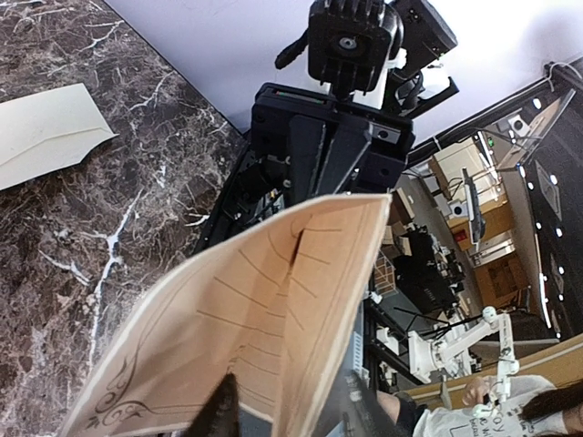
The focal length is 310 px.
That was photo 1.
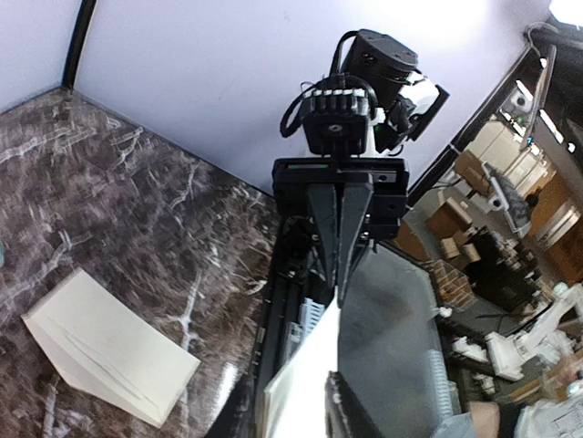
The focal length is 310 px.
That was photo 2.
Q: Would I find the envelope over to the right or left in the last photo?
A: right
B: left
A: B
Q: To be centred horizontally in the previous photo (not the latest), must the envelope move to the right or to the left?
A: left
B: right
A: B
